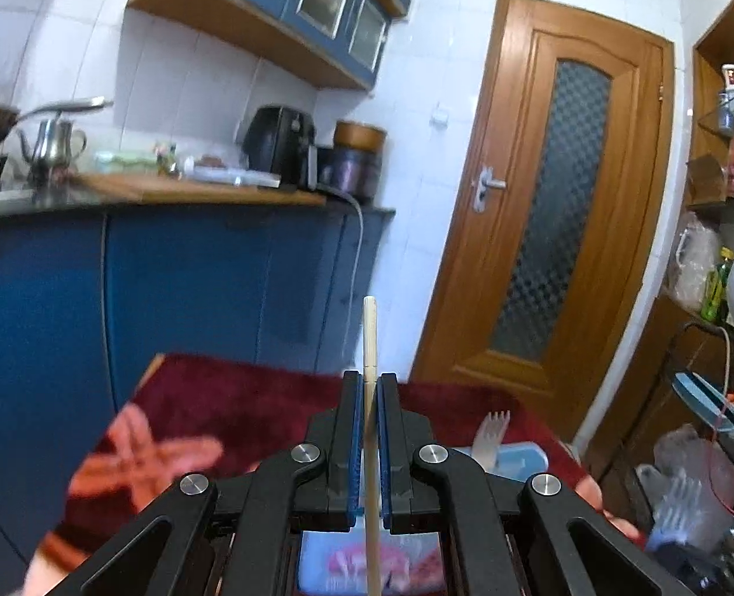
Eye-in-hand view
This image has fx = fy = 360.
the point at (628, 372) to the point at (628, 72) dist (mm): 1259
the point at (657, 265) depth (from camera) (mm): 1119
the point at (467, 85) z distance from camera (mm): 1312
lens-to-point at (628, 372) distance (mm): 1149
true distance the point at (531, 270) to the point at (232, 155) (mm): 1215
